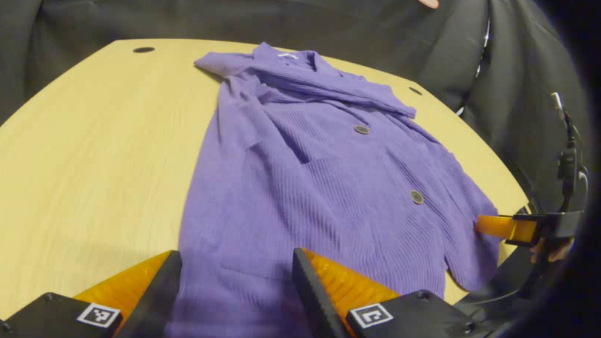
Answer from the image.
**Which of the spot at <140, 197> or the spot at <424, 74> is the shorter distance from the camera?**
spot at <140, 197>

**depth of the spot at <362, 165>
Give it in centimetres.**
29

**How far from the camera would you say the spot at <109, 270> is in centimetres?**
12

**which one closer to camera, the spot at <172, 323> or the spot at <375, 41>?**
spot at <172, 323>

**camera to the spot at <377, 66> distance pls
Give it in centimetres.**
87

